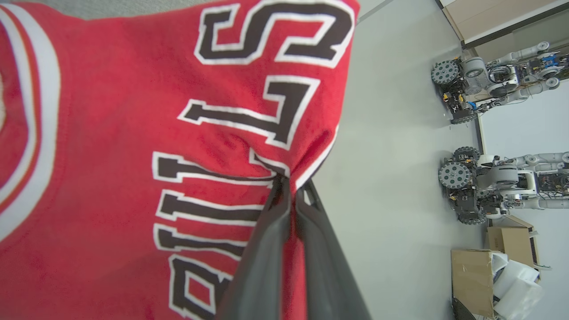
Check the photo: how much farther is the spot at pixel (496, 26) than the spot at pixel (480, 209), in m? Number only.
1.0

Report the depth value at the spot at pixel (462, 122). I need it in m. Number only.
2.2

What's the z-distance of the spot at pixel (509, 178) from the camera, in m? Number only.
1.5

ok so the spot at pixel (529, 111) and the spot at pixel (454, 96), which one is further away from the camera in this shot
spot at pixel (529, 111)

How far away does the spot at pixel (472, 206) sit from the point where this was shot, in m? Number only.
1.7

